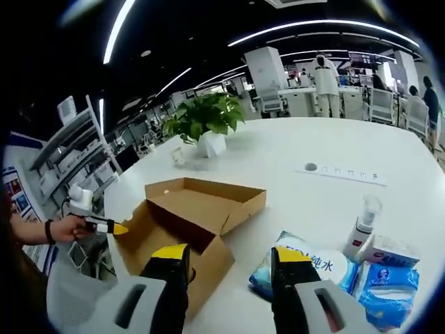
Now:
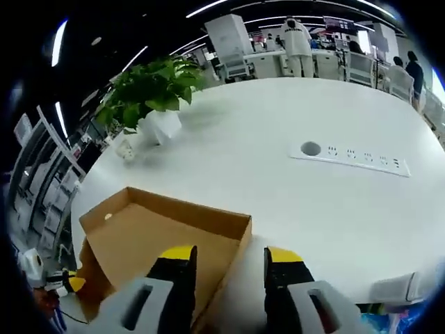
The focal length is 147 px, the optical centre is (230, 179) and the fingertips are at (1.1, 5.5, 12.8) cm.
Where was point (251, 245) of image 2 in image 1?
[264, 211]
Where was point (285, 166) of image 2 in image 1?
[291, 176]
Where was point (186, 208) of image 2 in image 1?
[223, 187]
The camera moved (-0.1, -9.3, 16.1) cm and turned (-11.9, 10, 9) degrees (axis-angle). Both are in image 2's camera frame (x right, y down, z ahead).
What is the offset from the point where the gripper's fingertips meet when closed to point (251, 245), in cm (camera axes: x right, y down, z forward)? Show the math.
Match in image 1: (264, 211)
Lens distortion: small
With the camera's turn undone = (264, 211) rotated by (11.9, -10, -9) degrees = (239, 176)
Disparity in y = 176 - 245 = -69 px
Pixels from centre = 176 - 179 = -3 px
Depth = (focal length * move down - pixels from centre * move ahead) / disparity = (147 * (-9.3) - (-3) * 16.1) / (-69) = (-1367.1 - (-48.3)) / (-69) = -1318.8 / (-69) = 19.1 cm
Right of the camera: about 3.0 cm
Down from the camera: about 9.3 cm
Offset = (right, down, depth) - fingertips = (3.0, 9.3, 19.1) - (1.1, 5.5, 12.8) = (1.9, 3.8, 6.3) cm
Between the fingers? no
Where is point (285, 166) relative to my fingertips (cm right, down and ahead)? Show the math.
Match in image 1: (291, 176)
Lens distortion: small
With the camera's turn undone = (291, 176) rotated by (11.9, -10, -9) degrees = (261, 138)
Disparity in y = 138 - 166 = -28 px
Pixels from centre = 138 - 179 = -41 px
Depth = (focal length * move down - pixels from centre * move ahead) / disparity = (147 * (-9.3) - (-41) * 16.1) / (-28) = (-1367.1 - (-660.1)) / (-28) = -707 / (-28) = 25.2 cm
Right of the camera: about 9.9 cm
Down from the camera: about -2.4 cm
Offset = (right, down, depth) - fingertips = (9.9, -2.4, 25.2) - (1.1, 5.5, 12.8) = (8.8, -7.9, 12.4) cm
Between the fingers? no
